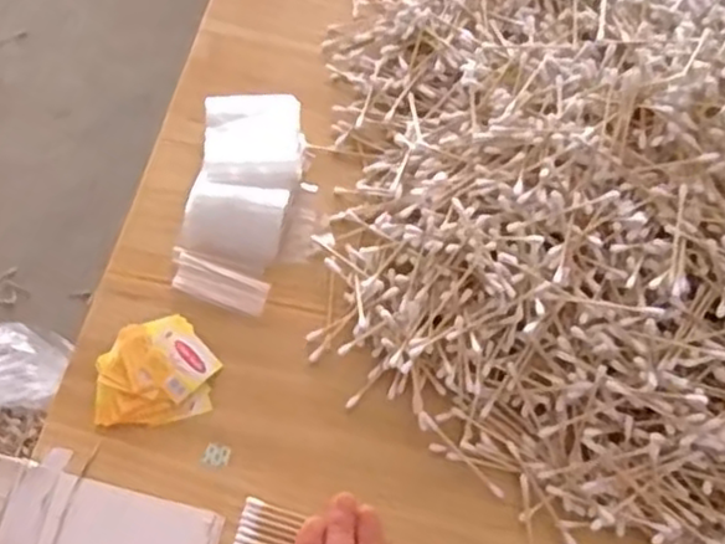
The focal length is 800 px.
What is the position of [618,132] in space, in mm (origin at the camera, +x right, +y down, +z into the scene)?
(159, -88, 530)

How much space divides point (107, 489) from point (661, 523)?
316 millimetres

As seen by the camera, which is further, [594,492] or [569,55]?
[569,55]

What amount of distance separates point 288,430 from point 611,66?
0.319 meters

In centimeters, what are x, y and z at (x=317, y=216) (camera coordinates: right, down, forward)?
(-3.3, -3.9, 56.0)

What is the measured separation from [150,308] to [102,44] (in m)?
0.819

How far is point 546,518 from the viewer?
0.478 m

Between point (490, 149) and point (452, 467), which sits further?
point (490, 149)

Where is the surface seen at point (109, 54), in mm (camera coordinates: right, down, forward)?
(-388, -335, 1189)

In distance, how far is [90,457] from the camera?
471mm

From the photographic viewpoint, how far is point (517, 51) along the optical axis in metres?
0.573

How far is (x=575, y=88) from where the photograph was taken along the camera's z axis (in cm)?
56.0

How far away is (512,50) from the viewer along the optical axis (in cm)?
57.8

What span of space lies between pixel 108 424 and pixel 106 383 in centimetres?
2.5

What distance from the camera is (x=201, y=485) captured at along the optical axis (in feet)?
1.561

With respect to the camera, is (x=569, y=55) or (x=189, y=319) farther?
(x=569, y=55)

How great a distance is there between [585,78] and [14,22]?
3.232 feet

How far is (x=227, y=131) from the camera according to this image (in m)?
0.553

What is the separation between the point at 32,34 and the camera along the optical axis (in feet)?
3.925

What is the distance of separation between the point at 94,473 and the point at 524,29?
1.435ft

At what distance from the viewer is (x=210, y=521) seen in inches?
18.13
